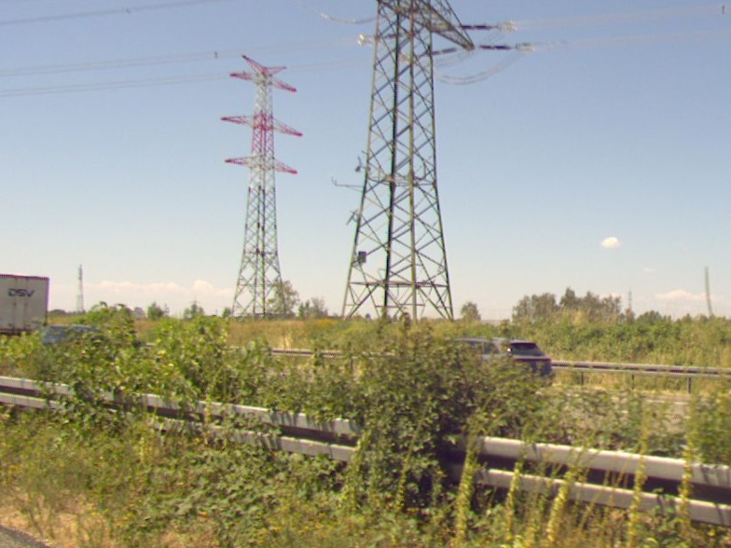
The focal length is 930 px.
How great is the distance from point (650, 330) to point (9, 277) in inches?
1239

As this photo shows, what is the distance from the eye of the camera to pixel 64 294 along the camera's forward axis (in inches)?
1968

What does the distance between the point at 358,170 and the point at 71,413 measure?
195 feet

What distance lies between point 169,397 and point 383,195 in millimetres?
62528

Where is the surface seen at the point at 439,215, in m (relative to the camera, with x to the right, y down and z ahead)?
(5.57, -4.24, 69.97)

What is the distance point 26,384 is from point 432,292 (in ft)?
186

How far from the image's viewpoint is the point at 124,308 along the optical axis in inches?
391

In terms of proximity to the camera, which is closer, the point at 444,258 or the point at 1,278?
the point at 1,278

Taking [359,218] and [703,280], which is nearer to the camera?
[703,280]

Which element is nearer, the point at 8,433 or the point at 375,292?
the point at 8,433

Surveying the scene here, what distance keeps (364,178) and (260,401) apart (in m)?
61.4

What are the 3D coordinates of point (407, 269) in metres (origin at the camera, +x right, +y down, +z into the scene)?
(3.05, -0.32, 65.26)

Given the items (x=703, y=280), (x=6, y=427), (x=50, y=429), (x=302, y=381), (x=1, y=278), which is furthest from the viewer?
(x=1, y=278)

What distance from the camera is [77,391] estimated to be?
9.65 m

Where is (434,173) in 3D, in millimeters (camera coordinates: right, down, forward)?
(5182, -7304, 70153)

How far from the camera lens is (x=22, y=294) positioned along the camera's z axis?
161 ft

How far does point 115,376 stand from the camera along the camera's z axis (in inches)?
377

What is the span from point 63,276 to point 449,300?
28771 millimetres

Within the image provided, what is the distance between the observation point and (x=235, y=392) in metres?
8.13

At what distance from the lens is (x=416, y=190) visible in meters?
70.9

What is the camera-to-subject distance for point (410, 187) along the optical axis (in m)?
71.1

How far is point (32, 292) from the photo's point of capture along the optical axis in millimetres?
49489

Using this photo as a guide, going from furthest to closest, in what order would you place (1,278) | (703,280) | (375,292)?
(375,292) → (1,278) → (703,280)
